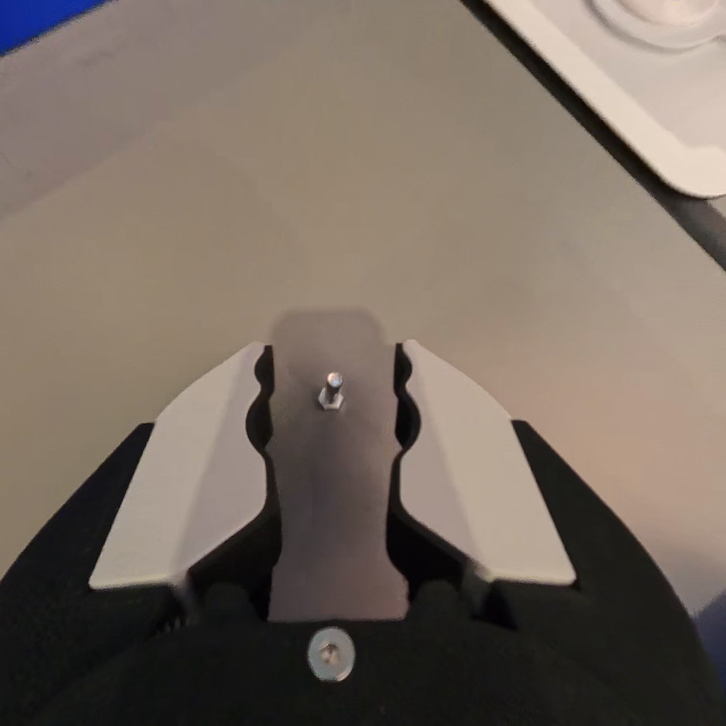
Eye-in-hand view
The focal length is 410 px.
Query: How much distance separates the camera from the spot at 691,382 (centimeters)? Round it.
Result: approximately 20 centimetres
Query: What is the depth value of the spot at 183,206 (centimeters)? Round it.
Result: approximately 19 centimetres
Query: Determine whether the spot at 396,234 is located at a distance greater than 40 centimetres from the camera. Yes or no?
Result: no
Query: Need depth of the spot at 610,263 from the camera. I need it in centimeters. Round it.
Result: approximately 21 centimetres
Query: how far apart the spot at 396,234 and the spot at 691,382
I need it in centimeters. Round it.
Result: approximately 15 centimetres
Query: Does the camera see the spot at 160,322 at a greater distance than the spot at 494,474? Yes or no?
Result: yes
Query: i need the depth for the spot at 499,130
I need it in centimeters. Round it.
Result: approximately 22 centimetres
